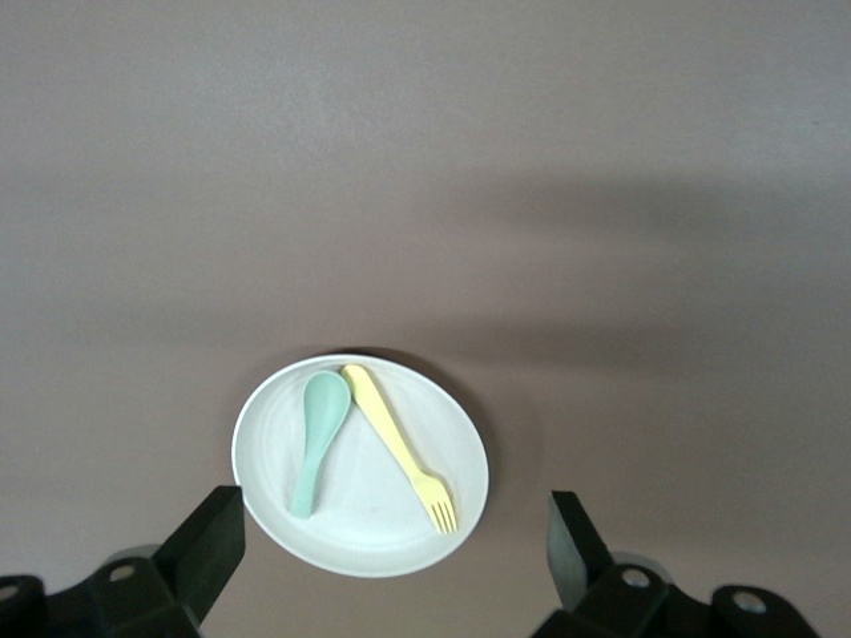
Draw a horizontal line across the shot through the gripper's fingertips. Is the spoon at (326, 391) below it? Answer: no
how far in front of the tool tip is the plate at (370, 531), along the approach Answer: approximately 261 millimetres
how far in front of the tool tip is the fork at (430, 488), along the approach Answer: approximately 239 millimetres
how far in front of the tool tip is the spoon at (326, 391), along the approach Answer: approximately 214 millimetres
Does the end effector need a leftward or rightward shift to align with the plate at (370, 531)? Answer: left
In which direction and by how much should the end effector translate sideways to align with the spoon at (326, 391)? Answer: left by 66 millimetres
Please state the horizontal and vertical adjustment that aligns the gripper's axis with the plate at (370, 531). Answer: left by 41 millimetres, down by 136 millimetres
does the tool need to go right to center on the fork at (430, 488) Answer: yes
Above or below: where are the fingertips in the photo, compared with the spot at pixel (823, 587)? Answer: above
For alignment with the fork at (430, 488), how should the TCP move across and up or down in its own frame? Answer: right by 10 millimetres, down by 89 millimetres
